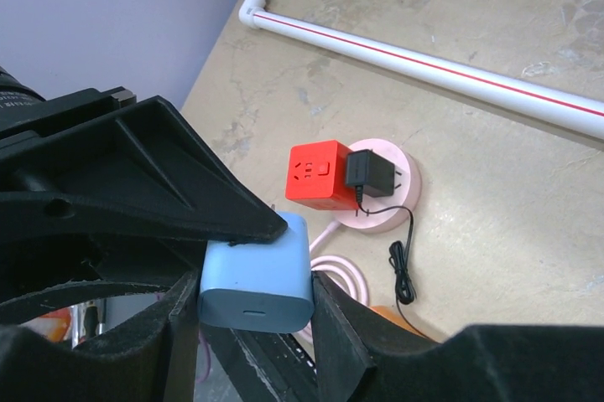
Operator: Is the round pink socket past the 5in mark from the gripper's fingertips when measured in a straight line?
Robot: yes
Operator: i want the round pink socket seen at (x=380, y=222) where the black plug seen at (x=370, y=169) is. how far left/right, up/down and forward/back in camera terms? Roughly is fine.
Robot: 1in left; 2in up; 1in back
